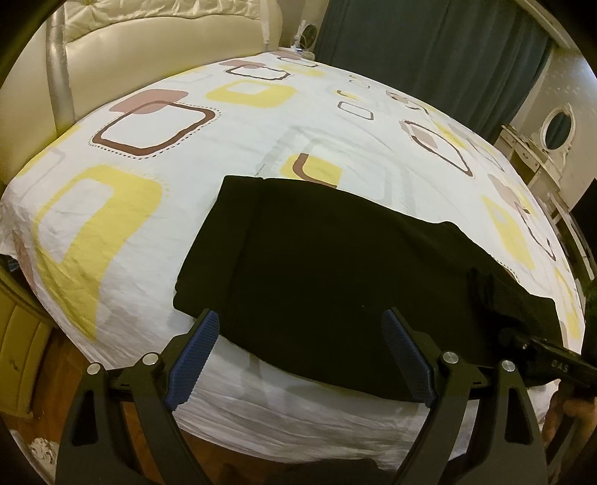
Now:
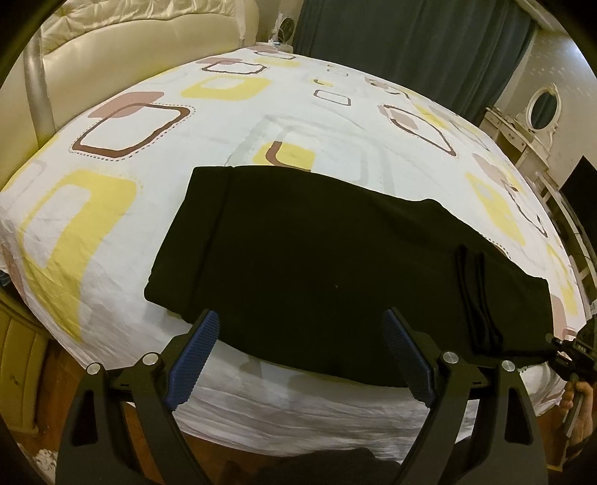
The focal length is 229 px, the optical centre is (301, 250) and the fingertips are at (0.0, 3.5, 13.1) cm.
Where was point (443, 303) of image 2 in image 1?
[456, 325]
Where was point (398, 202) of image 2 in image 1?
[420, 224]
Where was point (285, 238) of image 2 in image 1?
[315, 257]
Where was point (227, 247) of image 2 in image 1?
[258, 262]
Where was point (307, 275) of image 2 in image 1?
[334, 293]
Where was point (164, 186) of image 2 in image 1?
[191, 192]
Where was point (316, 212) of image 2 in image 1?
[345, 231]
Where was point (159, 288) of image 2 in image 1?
[188, 298]
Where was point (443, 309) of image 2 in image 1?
[455, 330]
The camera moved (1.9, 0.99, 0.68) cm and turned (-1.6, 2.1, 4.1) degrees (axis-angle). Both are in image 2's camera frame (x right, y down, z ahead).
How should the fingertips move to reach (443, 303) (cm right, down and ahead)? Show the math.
Match in image 1: (456, 325)
Lens distortion: too large to triangulate
Depth by eye ≈ 20.3 cm
Right of the camera ≈ 15.1 cm
Down from the camera ≈ 5.6 cm
Offset = (right, down, depth) − fingertips = (15.1, 5.6, 20.3) − (0.0, 3.5, 13.1) = (15.1, 2.1, 7.2) cm
If I closed now, would that point be between the fingertips? no
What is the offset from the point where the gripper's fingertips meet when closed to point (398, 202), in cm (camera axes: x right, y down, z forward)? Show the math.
Match in image 1: (420, 224)
Lens distortion: too large to triangulate
Depth by eye ≈ 26.6 cm
Right of the camera ≈ 12.3 cm
Down from the camera ≈ -6.0 cm
Offset = (right, down, depth) − fingertips = (12.3, -6.0, 26.6) − (0.0, 3.5, 13.1) = (12.3, -9.5, 13.5) cm
If I closed now, would that point be between the fingertips? no
